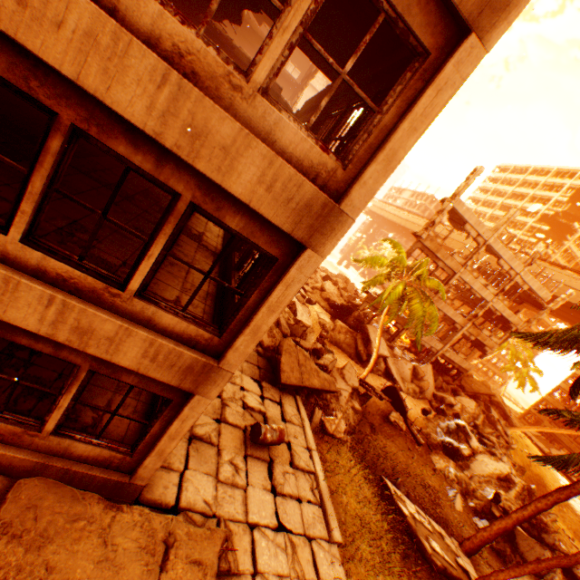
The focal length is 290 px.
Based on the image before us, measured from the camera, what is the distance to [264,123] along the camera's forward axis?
3.38 m

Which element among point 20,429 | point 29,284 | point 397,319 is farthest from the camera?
point 397,319

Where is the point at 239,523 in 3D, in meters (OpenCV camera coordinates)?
(-1.11, 5.14, 6.38)

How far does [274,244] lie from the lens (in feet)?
13.2

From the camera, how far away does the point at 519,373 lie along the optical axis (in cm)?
4100

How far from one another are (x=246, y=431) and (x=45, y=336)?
616 centimetres

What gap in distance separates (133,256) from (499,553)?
1857cm

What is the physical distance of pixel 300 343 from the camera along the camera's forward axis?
14.1m

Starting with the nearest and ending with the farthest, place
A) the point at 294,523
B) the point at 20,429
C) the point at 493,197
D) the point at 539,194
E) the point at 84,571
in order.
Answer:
the point at 84,571
the point at 20,429
the point at 294,523
the point at 539,194
the point at 493,197

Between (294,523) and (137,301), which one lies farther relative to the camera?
(294,523)

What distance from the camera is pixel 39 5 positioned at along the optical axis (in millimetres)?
2584

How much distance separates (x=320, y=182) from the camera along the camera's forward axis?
148 inches

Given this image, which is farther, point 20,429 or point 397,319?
point 397,319

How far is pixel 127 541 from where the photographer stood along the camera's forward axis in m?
4.57

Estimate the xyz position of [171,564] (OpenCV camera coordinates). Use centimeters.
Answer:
(-192, 444, 470)

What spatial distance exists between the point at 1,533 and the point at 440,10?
8391 millimetres

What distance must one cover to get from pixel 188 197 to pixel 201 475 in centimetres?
629

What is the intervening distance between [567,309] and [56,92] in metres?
49.2

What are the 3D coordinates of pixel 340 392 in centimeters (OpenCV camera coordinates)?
(258, 527, 1485)

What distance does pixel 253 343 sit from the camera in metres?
4.52

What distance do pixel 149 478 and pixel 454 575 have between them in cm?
1044

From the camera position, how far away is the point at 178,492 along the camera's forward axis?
610 centimetres

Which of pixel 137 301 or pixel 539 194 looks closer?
pixel 137 301
